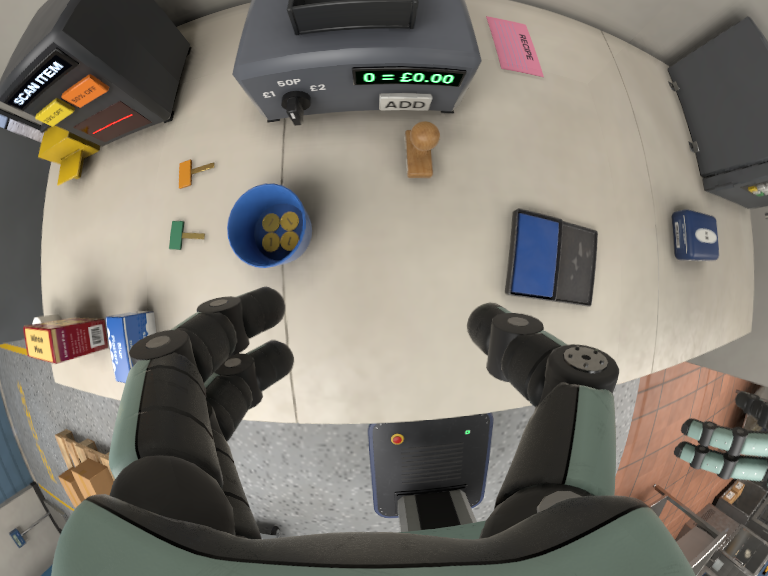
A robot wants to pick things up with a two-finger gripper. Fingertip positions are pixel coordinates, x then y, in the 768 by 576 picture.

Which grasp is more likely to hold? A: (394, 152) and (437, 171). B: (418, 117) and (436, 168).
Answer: B

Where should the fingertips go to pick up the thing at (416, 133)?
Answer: [[400, 135], [444, 151]]

